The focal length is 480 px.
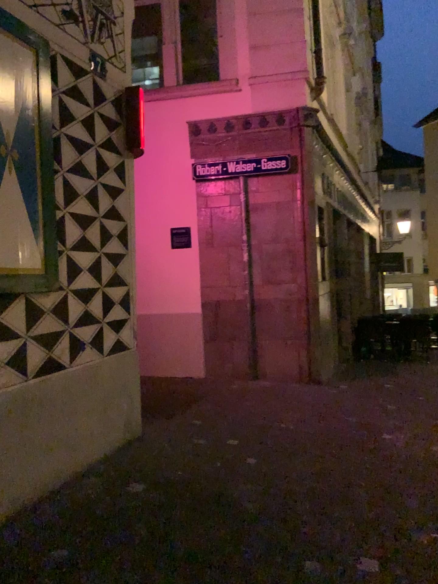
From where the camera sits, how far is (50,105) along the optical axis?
3.08 metres

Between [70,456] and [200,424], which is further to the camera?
[200,424]

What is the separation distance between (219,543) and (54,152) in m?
2.50

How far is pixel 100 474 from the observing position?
128 inches

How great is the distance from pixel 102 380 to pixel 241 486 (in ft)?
4.26

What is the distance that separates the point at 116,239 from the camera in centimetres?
390

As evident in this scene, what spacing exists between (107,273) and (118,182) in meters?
0.77

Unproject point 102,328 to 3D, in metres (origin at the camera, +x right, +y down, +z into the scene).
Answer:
(-0.88, 0.33, 3.69)

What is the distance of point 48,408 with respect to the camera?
9.98 ft

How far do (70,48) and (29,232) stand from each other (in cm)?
143

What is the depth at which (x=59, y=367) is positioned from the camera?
318cm

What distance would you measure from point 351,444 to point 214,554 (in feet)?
5.96

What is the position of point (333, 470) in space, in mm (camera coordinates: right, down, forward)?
(783, 1254, 3295)

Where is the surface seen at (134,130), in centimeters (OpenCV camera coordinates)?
(-71, -133, 414)

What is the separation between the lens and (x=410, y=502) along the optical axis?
9.23 ft

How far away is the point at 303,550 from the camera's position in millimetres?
2344

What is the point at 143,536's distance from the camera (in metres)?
2.51

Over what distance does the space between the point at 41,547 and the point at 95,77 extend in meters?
3.10

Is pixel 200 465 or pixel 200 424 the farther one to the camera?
pixel 200 424

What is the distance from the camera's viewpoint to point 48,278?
3.08m
